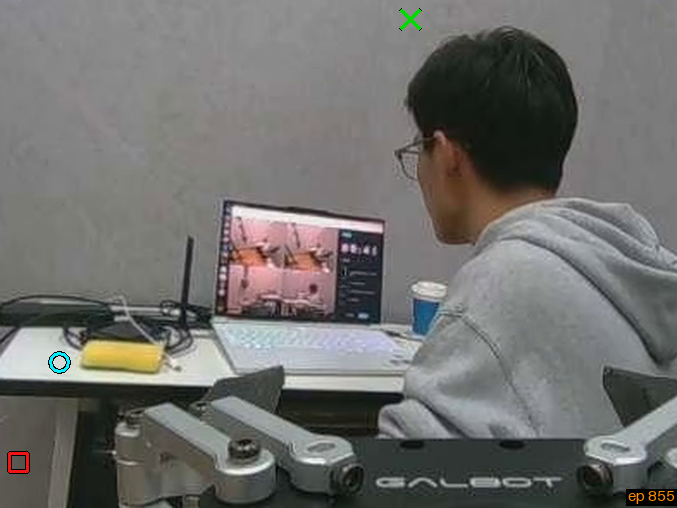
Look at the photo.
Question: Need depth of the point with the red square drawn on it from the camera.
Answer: approximately 1483 mm

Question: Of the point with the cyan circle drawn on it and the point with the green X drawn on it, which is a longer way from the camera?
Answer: the point with the green X drawn on it

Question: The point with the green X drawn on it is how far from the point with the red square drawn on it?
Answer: approximately 1283 mm

